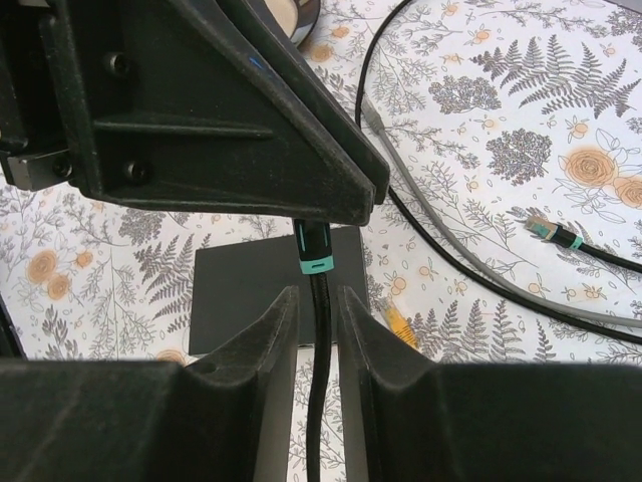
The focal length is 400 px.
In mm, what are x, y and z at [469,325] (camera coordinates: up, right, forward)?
(-66, 121, 320)

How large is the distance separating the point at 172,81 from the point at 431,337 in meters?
0.280

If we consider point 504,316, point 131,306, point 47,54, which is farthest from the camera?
point 131,306

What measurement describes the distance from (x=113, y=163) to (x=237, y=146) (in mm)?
37

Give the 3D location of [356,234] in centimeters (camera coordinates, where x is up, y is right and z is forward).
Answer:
(1.0, 3.1, 34.6)

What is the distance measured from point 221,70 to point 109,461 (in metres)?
0.098

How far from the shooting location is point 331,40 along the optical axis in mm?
484

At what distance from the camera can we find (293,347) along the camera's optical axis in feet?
0.413

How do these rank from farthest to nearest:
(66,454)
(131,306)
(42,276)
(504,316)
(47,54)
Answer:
(42,276), (131,306), (504,316), (47,54), (66,454)

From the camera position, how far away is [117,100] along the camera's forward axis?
11.0 cm

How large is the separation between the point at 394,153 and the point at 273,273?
17.2cm

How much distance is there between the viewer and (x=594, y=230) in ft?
1.074

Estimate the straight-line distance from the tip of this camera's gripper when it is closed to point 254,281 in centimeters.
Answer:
21.0

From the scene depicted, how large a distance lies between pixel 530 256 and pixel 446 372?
339 mm

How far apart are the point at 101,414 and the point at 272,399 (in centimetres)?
5.1

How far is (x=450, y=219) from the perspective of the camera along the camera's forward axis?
359 millimetres

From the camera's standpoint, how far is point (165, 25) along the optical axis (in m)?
0.102

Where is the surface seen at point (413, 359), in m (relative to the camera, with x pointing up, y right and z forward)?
(-0.024, 0.019, 0.081)

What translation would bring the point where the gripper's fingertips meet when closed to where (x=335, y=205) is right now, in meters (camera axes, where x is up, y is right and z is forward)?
(0.031, 0.005, -0.036)

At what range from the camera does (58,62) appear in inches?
3.91

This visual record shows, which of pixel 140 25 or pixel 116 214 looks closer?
pixel 140 25

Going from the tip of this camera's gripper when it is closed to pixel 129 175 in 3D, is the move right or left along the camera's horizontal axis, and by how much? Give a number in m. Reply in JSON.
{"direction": "left", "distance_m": 0.056}

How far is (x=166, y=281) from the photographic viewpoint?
0.401 m

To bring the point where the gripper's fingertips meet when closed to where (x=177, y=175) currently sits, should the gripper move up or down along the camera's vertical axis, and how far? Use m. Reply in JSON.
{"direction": "up", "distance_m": 0.041}

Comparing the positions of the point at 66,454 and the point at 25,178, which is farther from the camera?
the point at 25,178

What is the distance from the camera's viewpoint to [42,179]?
0.352ft

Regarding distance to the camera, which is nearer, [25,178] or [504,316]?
[25,178]
